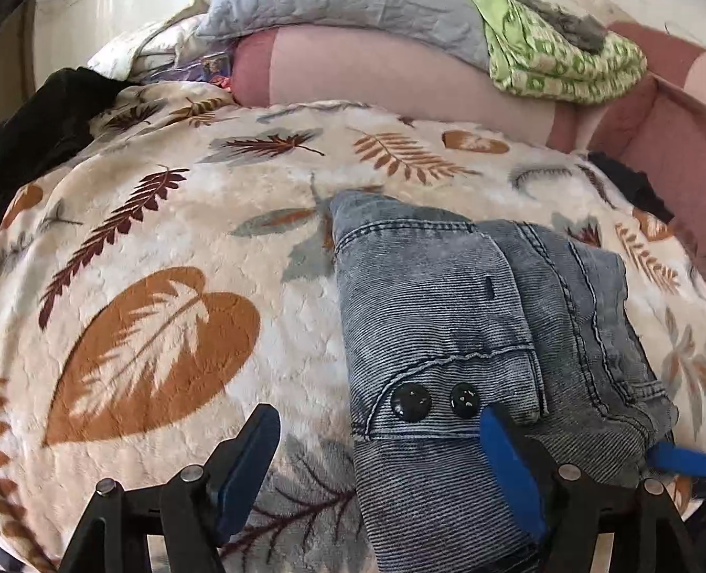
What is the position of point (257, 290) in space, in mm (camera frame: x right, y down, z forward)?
(-58, 1, 192)

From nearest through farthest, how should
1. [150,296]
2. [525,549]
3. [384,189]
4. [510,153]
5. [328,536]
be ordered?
[525,549] < [328,536] < [150,296] < [384,189] < [510,153]

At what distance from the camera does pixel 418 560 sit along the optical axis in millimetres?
75

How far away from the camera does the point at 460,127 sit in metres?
0.53

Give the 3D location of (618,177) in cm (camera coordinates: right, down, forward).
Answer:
(54.8, -25.5, 48.3)

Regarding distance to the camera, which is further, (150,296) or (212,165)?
(212,165)

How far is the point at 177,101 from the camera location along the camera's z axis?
18.32 inches

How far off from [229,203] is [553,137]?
2.309 feet

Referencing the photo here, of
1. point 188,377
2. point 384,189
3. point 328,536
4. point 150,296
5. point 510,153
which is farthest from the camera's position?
point 510,153

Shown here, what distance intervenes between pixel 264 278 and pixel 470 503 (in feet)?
0.55

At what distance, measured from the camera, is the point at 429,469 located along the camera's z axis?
0.10m

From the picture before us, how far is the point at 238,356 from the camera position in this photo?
0.16 meters

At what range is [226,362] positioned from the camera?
0.502 feet

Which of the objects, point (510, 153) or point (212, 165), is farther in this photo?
point (510, 153)

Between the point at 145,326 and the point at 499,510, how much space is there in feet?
0.65

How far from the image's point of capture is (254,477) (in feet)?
0.26

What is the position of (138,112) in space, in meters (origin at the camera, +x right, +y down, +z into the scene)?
(-0.400, -0.333, 0.435)

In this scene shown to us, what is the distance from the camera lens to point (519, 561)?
0.222ft

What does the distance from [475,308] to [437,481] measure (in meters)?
0.07

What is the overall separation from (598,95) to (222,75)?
0.81 m

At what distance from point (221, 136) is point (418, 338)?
0.41 metres

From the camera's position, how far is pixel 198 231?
9.00 inches
